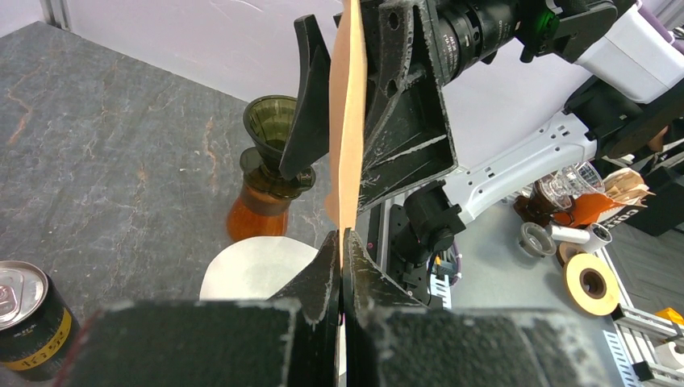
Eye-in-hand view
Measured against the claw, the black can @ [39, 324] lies left.
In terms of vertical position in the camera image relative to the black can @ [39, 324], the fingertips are further up.
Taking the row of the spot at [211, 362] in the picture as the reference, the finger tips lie above it.
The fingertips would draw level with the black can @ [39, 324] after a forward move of 0.4 inches.
